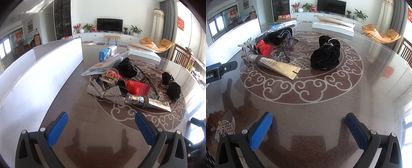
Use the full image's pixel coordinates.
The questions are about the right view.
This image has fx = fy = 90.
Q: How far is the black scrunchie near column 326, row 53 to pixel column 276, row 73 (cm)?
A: approximately 10.3 centimeters
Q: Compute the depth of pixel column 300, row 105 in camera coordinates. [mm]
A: approximately 124 millimeters
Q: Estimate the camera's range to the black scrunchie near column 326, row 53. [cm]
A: approximately 14.5 centimeters
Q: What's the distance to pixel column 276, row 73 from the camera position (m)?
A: approximately 0.164 meters
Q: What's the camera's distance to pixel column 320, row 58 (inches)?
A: approximately 5.9 inches
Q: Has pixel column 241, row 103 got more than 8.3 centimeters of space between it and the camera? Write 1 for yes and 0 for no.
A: 1
